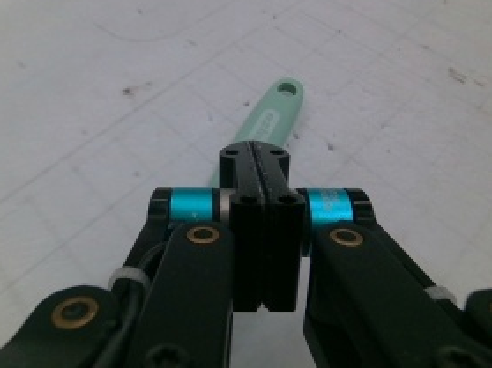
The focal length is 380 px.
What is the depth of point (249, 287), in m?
0.076
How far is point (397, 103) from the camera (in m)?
0.162
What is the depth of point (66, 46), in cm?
18.8
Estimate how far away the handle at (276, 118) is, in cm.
14.8
